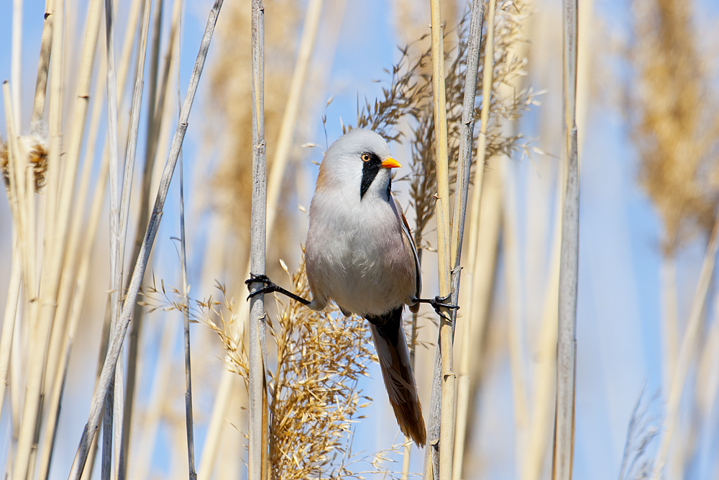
Estimate the physical length of the small bird from the picture. In centimeters, please. Roughly is fine.
=> 15 cm
